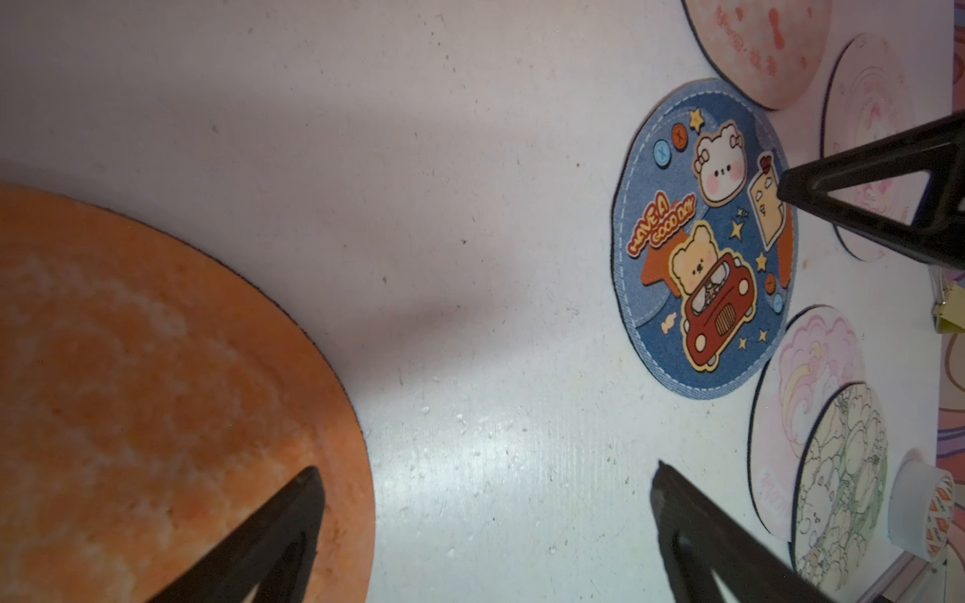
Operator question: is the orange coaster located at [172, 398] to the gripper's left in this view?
yes

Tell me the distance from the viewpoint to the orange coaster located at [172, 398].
roughly 10.1 cm

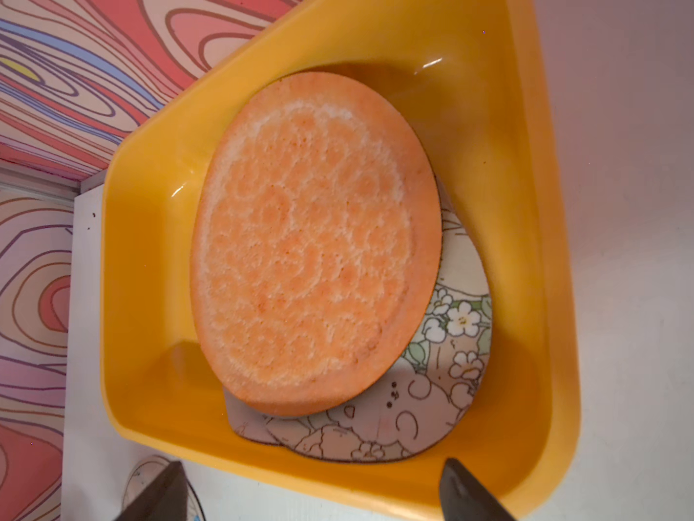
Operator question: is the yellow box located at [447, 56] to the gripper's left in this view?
no

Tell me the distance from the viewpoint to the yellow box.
roughly 20.5 cm

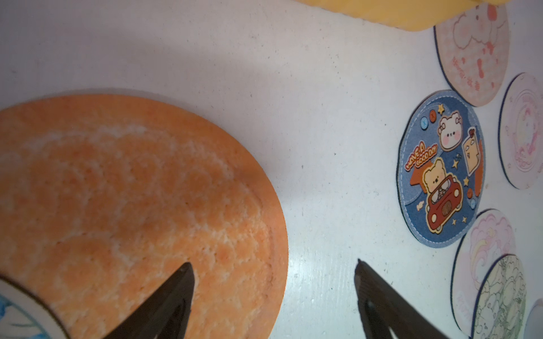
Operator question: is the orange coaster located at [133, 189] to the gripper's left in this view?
yes

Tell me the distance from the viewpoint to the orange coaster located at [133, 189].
roughly 11.4 cm

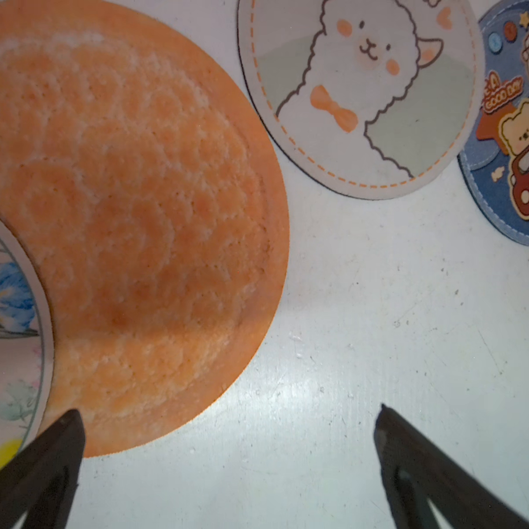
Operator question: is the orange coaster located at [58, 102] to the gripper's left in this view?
yes

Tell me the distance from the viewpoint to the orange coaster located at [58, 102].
roughly 14.8 cm

